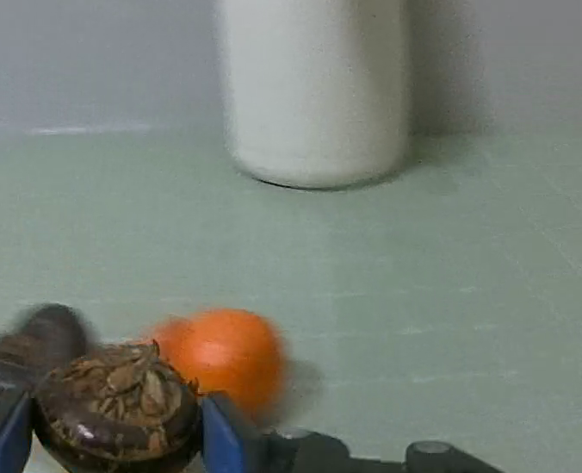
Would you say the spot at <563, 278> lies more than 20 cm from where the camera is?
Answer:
Yes.
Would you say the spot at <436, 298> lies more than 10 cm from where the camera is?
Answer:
Yes.
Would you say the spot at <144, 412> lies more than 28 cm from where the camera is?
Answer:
No.
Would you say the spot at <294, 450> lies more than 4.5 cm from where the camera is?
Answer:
Yes.
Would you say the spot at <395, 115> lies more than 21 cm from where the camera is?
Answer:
Yes.
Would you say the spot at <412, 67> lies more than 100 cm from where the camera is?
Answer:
No.
